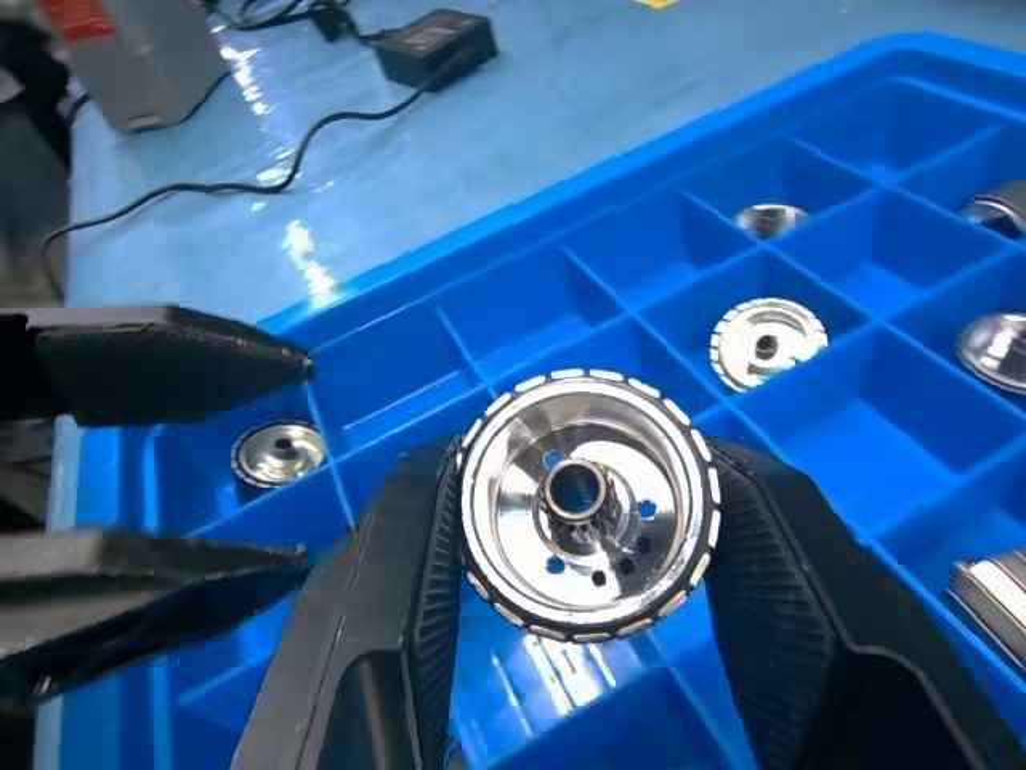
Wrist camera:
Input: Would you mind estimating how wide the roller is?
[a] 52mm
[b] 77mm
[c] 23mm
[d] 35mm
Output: d
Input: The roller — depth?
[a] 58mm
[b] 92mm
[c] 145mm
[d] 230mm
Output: b
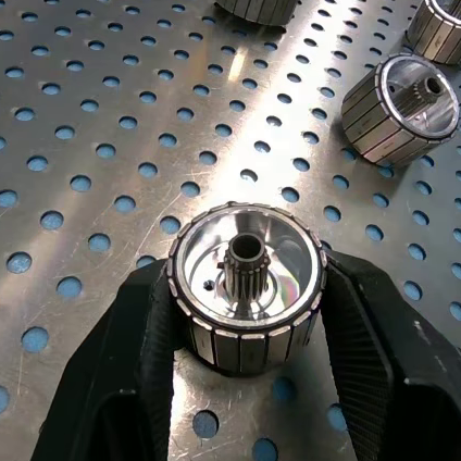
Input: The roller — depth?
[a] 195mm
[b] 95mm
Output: b
